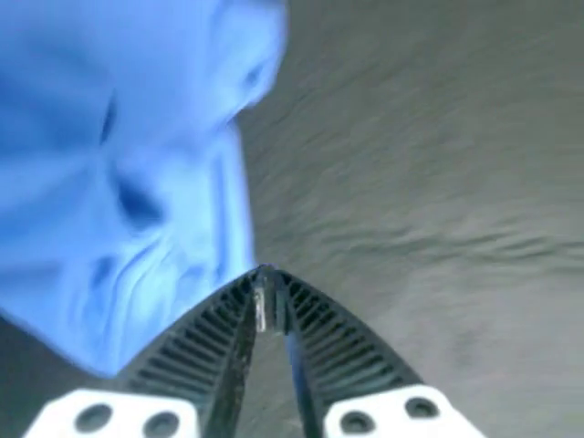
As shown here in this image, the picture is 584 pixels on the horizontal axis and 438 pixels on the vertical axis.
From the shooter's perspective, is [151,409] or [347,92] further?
[347,92]

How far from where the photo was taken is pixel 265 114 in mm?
199

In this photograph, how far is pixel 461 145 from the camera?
0.202m

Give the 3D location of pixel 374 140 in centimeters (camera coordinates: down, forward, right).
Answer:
(-3.6, 20.2, 4.2)

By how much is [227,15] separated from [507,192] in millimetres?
158

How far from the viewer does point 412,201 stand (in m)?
0.208

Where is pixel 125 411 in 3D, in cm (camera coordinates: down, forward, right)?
(3.5, 7.5, -2.9)

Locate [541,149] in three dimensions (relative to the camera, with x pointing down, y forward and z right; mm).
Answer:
(-31, 202, 123)

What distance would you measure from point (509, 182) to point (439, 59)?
0.069 meters

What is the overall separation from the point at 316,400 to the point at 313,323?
25 mm

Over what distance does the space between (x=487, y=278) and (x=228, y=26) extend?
17.8 centimetres

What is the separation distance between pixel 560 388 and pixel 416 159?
153 mm

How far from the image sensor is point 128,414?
2.91 inches

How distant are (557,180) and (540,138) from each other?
23mm

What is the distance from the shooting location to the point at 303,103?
0.650 ft

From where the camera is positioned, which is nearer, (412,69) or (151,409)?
(151,409)

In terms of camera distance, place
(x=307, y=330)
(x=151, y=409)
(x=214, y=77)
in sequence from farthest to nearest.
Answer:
(x=214, y=77) → (x=307, y=330) → (x=151, y=409)

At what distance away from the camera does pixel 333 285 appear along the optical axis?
0.218 m

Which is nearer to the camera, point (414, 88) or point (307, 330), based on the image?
point (307, 330)

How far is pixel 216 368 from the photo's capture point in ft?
0.295

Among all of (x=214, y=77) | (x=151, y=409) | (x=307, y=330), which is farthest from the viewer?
(x=214, y=77)

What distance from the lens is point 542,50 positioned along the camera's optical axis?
7.52 inches

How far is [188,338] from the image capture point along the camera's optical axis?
3.92 inches
